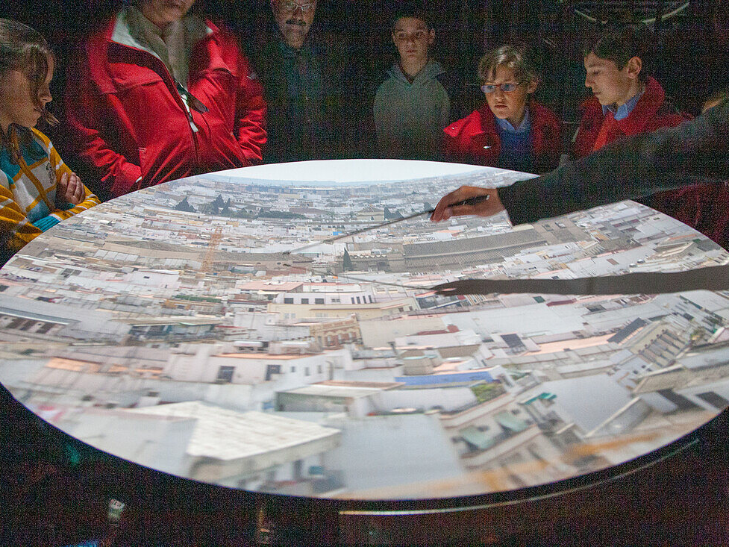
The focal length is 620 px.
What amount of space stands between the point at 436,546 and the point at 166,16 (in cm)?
269

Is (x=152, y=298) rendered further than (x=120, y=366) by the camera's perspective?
Yes

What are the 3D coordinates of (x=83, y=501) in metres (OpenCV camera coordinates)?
(-0.70, 0.57, 1.56)

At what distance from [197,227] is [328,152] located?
160cm

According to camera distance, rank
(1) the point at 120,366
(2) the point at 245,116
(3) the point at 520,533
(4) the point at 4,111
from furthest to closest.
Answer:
(2) the point at 245,116 > (4) the point at 4,111 > (1) the point at 120,366 > (3) the point at 520,533

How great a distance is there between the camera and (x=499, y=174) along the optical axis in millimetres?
2260

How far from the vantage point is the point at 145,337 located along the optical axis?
1180mm

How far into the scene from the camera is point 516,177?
7.27 feet

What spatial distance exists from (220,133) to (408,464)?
2.57 m

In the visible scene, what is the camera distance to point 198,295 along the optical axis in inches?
55.7

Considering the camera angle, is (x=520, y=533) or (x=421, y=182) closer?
(x=520, y=533)

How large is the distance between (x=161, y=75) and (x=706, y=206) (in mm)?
2350

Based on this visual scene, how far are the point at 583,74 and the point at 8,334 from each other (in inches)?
94.3

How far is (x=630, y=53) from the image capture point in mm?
2407

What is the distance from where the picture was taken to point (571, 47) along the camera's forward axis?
2.79 metres

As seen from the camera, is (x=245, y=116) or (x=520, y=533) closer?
(x=520, y=533)

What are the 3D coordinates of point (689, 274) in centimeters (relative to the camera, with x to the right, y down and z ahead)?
(74, 0, 138)

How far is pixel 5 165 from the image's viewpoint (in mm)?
2076

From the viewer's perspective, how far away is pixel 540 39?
292cm

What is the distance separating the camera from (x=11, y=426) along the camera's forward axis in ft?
6.00

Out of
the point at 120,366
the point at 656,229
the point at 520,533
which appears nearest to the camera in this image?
the point at 520,533

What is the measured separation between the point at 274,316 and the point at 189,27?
6.85ft

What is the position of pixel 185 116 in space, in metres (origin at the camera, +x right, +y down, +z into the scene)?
(-0.84, -0.74, 2.90)
